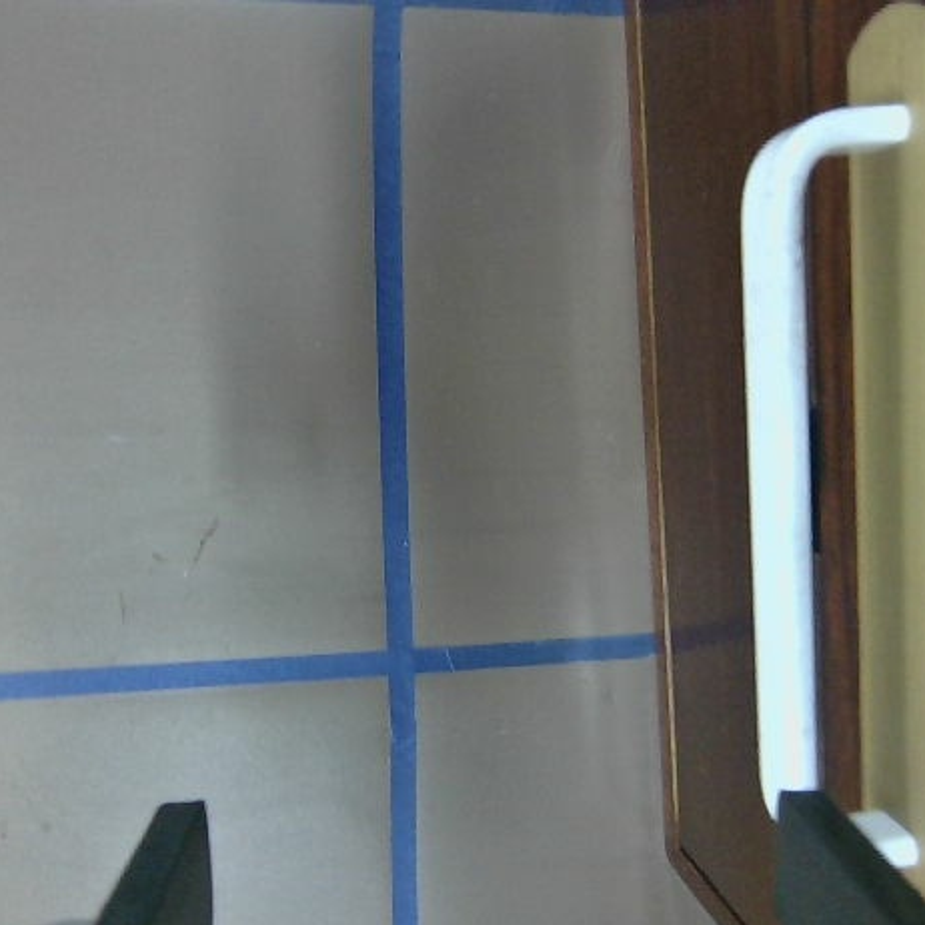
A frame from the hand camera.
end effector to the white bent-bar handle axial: 4.6 centimetres.
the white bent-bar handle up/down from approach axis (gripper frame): 9.1 centimetres up.
